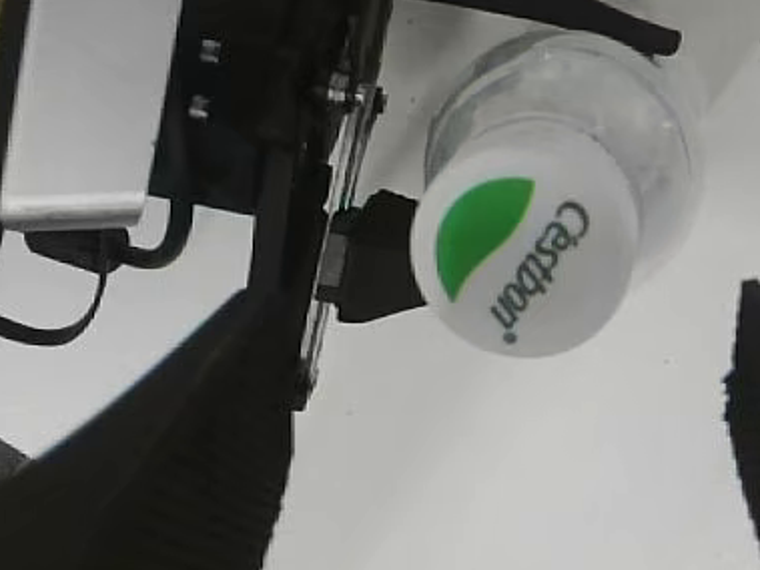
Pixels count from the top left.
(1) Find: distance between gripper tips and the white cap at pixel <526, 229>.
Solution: about 2.2 cm
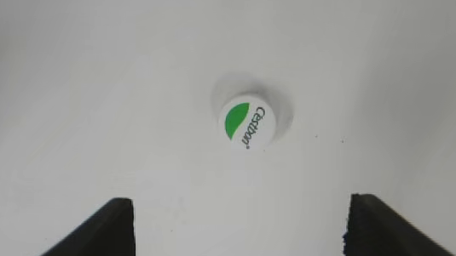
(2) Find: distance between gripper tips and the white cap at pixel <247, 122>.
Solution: about 9.4 cm
